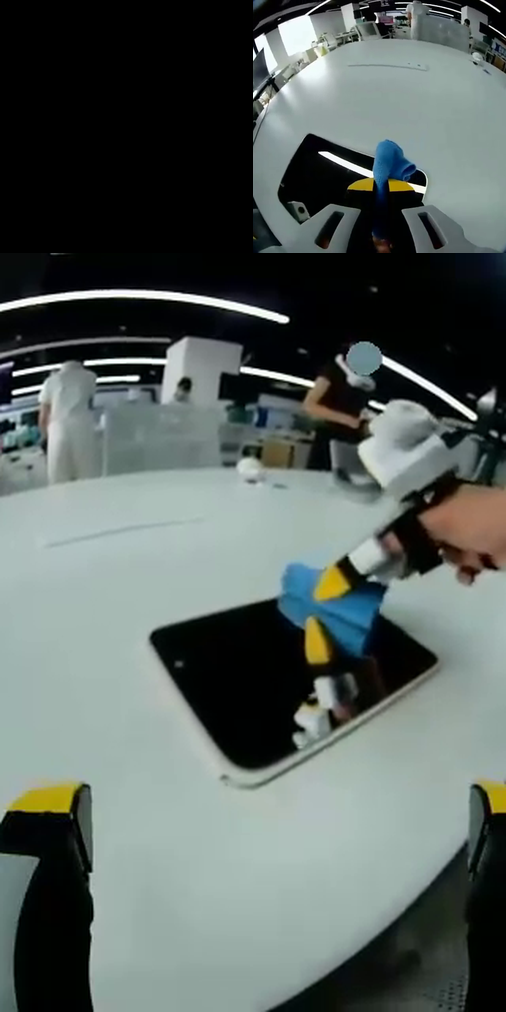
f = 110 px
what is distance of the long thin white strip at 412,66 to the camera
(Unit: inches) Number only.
12.8
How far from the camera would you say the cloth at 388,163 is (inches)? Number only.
4.4
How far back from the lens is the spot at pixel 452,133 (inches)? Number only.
6.5
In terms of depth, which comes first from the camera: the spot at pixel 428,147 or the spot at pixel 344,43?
spot at pixel 428,147
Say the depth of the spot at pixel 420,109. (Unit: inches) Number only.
8.0
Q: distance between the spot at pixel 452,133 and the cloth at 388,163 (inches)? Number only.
5.2
